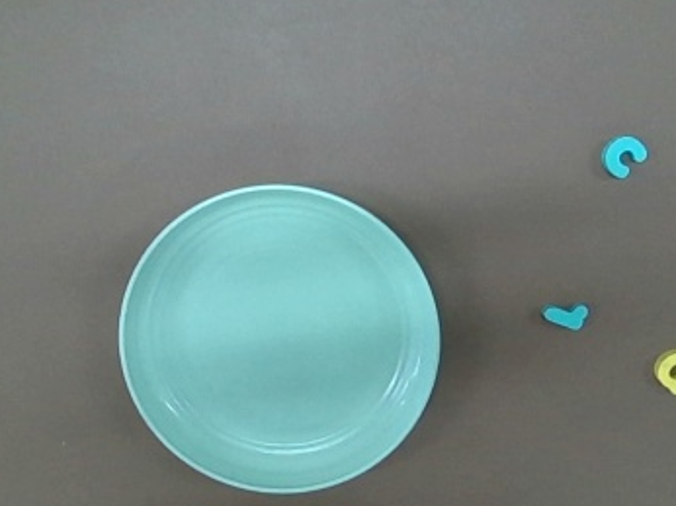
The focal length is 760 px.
Tell me how wide the green plate is.
196 mm.
